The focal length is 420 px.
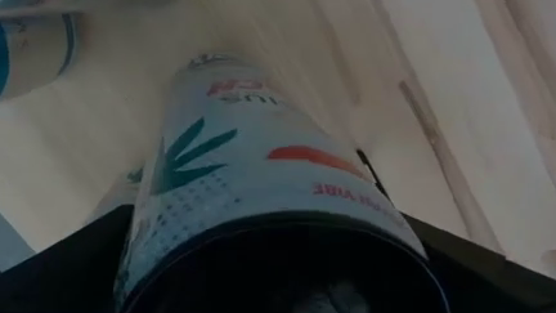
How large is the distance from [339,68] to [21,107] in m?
0.180

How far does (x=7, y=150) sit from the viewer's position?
0.217 m

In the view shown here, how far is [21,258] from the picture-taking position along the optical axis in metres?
1.278

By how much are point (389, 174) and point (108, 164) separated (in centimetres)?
17.2

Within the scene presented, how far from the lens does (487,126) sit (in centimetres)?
26.5

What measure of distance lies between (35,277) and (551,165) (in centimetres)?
29.6

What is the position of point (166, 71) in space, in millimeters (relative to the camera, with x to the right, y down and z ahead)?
(-56, -43, 204)

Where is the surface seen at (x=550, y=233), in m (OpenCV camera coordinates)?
(0.176, 0.050, 0.292)

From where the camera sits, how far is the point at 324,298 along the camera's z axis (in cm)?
7.4

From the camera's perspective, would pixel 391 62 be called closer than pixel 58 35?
No

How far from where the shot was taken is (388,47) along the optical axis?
24.6cm

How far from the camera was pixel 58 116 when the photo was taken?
211mm

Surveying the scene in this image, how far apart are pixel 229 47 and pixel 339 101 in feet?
0.277

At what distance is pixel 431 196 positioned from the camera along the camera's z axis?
0.282 meters

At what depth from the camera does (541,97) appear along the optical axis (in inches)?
10.21

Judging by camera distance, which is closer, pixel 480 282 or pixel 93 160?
pixel 480 282

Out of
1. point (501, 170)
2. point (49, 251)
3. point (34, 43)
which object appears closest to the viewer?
point (49, 251)

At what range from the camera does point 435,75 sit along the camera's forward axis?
25.3 centimetres

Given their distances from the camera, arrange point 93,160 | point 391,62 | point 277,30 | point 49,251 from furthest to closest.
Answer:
point 391,62 → point 93,160 → point 277,30 → point 49,251

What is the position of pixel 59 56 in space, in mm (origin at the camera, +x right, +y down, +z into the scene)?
(-99, -46, 179)

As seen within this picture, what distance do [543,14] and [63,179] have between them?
0.281 meters

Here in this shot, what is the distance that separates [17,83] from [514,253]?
12.26 inches

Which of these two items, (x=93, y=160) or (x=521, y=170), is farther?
(x=521, y=170)
